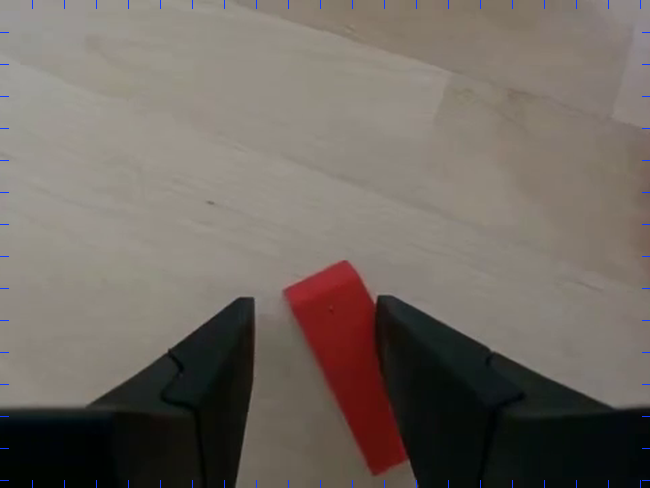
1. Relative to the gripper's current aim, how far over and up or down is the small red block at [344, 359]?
Right 0.006 m; down 0.012 m.
